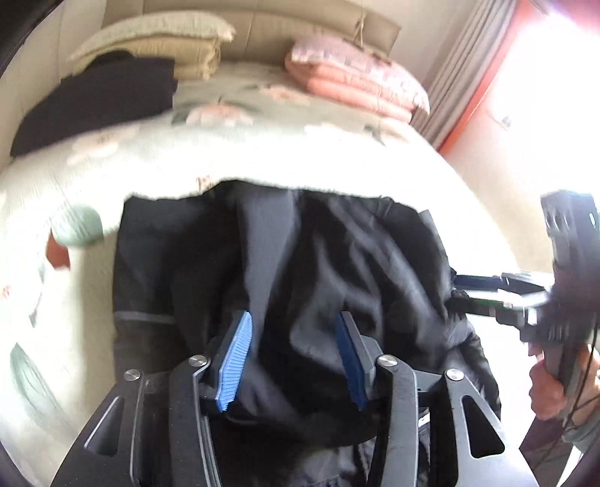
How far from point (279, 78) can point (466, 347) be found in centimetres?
118.5

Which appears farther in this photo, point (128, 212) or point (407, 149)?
point (407, 149)

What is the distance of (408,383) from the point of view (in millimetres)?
59

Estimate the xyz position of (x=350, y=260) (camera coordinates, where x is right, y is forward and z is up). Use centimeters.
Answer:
(5.1, 20.8, -0.5)

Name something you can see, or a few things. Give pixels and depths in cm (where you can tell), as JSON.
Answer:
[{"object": "pink folded quilt", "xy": [354, 79], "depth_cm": 74.8}, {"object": "large black jacket", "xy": [338, 262], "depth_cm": 21.1}, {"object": "dark folded garment", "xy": [98, 105]}, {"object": "grey curtain", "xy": [469, 67]}]

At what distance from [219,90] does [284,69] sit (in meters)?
0.690

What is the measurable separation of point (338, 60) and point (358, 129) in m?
0.373

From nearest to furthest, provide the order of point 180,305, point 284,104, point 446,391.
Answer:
1. point 446,391
2. point 180,305
3. point 284,104

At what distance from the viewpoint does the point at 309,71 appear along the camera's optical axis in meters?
0.722

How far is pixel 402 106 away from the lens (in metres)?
0.878

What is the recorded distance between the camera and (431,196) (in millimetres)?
549

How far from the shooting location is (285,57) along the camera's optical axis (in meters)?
0.884

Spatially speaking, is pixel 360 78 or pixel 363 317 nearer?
pixel 363 317

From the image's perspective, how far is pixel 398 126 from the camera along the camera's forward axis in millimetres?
879

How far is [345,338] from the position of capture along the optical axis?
9.6 centimetres

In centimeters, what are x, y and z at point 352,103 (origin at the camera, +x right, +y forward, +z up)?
(25.2, 83.7, 66.8)

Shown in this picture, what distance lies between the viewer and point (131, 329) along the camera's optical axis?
16.6 cm

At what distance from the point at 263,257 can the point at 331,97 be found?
0.918 m
